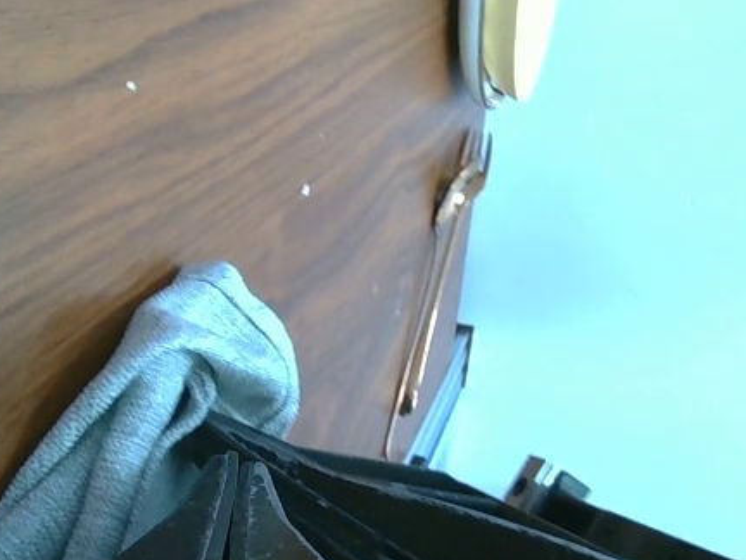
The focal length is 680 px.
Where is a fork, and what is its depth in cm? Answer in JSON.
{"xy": [465, 185], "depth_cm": 45.6}
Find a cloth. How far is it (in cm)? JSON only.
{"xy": [204, 348], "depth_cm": 15.2}
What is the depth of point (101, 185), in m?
0.139
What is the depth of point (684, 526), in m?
0.714
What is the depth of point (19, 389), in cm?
13.1
